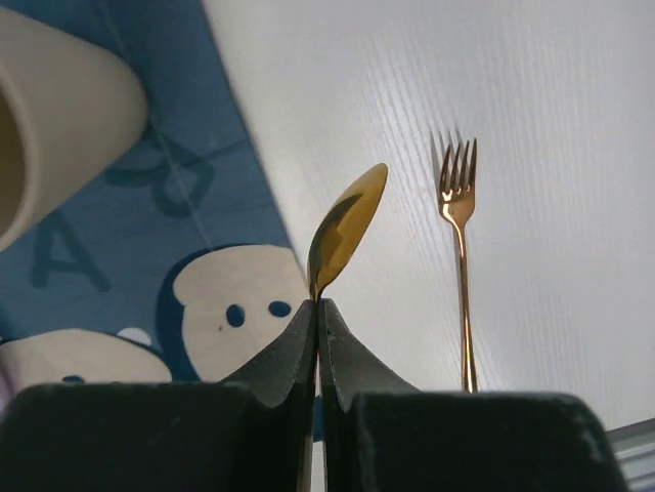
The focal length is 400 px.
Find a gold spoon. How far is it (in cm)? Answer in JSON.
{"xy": [340, 233], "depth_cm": 15.7}
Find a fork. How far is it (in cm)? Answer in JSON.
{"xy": [455, 192], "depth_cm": 25.6}
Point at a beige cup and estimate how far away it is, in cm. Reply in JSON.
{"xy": [74, 107], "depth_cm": 14.0}
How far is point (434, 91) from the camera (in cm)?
23.3
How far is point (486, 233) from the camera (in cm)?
27.0
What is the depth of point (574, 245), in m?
0.278
